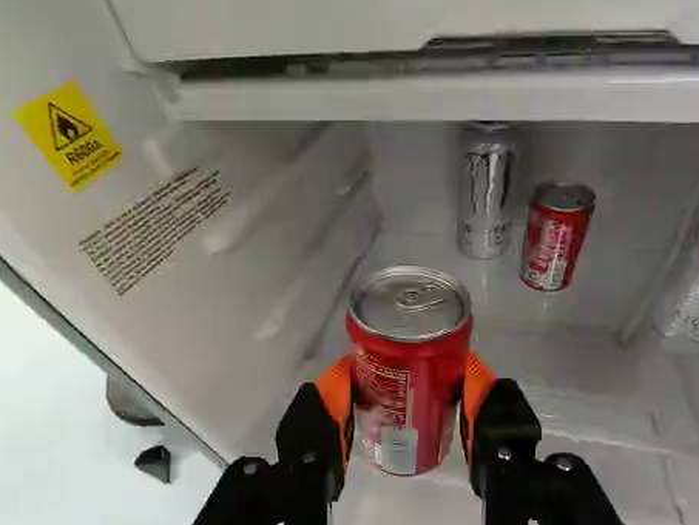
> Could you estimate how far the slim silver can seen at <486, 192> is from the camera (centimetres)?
37.0 centimetres
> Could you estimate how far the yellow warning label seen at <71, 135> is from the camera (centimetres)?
17.3 centimetres
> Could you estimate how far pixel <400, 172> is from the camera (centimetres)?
46.7 centimetres
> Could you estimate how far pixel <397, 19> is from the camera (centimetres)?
13.8 centimetres
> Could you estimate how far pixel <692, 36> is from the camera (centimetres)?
10.8 centimetres
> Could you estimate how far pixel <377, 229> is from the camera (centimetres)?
50.2 centimetres
